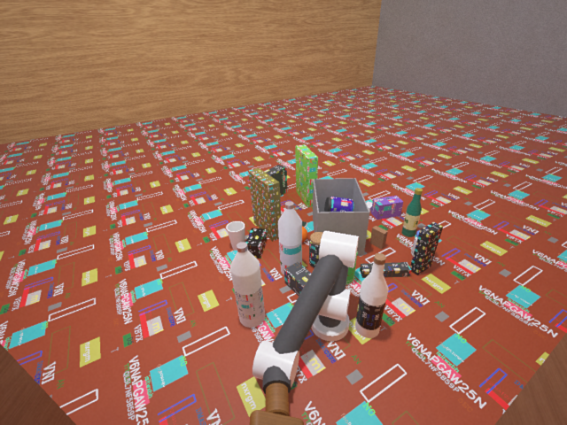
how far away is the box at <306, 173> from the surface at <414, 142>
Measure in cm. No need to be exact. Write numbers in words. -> One hundred thirty-seven centimetres.
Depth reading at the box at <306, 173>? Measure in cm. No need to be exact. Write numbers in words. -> One hundred forty-nine centimetres.
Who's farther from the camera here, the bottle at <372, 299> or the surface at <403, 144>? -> The surface at <403, 144>.
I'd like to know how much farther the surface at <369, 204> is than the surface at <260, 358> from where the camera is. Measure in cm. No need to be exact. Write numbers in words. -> Seventy-six centimetres.
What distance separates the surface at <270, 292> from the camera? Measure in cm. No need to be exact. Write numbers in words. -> One hundred eight centimetres.
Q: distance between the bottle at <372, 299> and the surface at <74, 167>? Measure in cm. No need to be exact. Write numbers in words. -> Two hundred thirty-eight centimetres.
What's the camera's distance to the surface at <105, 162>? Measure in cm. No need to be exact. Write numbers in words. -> Two hundred twenty-seven centimetres.
